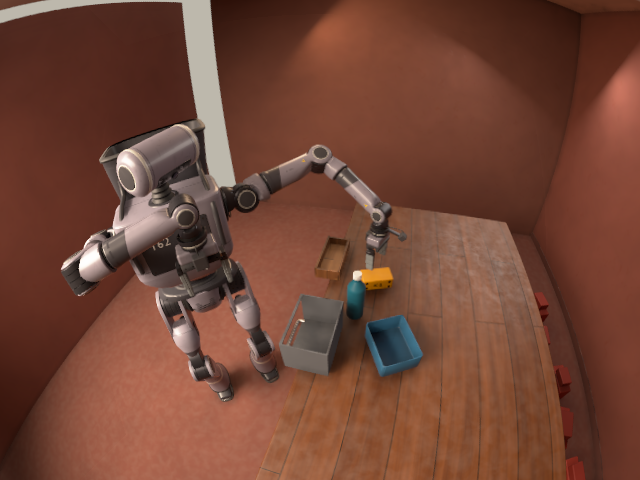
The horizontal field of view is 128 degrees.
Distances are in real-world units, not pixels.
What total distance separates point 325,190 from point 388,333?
221.7cm

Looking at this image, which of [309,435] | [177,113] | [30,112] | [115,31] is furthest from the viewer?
[177,113]

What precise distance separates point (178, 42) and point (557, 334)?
4.315m

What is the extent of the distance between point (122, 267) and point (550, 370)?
2975mm

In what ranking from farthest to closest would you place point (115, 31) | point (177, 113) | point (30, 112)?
point (177, 113) > point (115, 31) > point (30, 112)

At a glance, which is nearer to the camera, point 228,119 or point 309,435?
point 309,435

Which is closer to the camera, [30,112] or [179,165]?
[179,165]

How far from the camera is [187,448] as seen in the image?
3.846 feet

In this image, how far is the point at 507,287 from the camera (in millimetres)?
1031

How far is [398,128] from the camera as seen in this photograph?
2.365 meters

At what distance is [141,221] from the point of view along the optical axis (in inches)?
19.77

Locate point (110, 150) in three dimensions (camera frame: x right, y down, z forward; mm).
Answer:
(-775, -331, 831)

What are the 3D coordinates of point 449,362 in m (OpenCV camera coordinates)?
(0.416, 0.394, 0.802)

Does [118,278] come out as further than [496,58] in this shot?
Yes

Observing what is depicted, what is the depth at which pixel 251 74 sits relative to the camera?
7.818ft

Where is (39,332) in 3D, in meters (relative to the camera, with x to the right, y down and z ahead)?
(-2.049, 0.676, 1.302)

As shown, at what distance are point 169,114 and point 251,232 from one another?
149.4cm

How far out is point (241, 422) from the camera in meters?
1.332

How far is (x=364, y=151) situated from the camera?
8.499 ft

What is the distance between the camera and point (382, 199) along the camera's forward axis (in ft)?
9.325

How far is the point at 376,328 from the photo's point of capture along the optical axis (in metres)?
0.907

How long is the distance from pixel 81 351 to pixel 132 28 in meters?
2.729

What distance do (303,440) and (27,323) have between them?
2.095 meters
